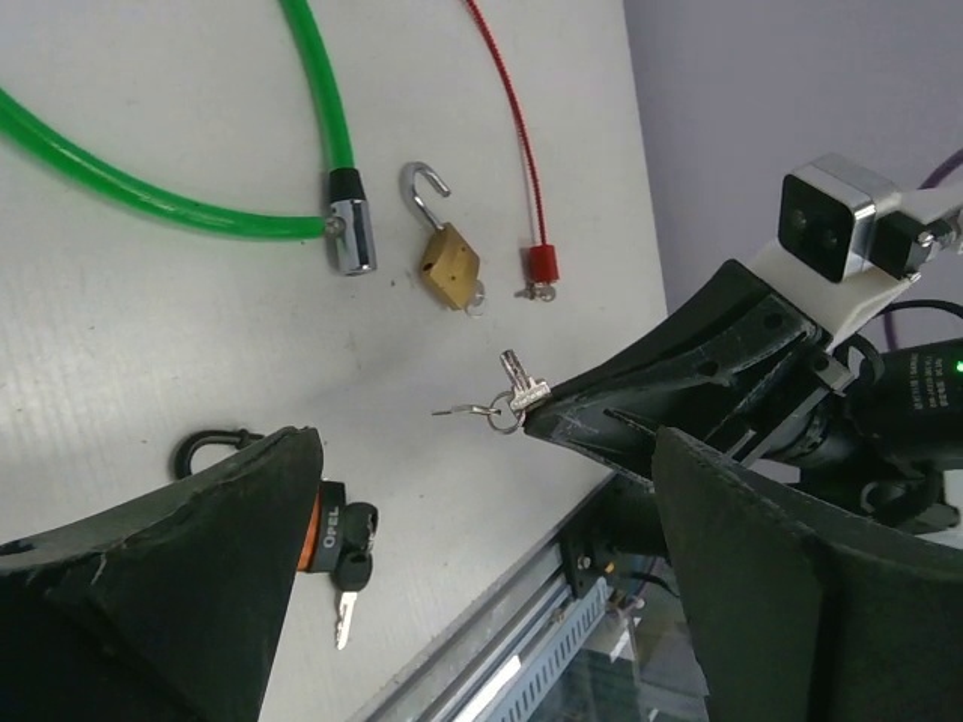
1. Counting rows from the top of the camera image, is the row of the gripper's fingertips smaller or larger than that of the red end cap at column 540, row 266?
Larger.
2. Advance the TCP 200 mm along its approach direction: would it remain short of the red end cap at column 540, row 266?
Yes.
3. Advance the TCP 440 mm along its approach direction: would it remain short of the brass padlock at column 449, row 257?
No.
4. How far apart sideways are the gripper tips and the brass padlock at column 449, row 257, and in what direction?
Left: 25 mm.
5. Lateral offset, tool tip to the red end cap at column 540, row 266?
Right: 45 mm.
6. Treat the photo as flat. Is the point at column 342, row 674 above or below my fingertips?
Below.
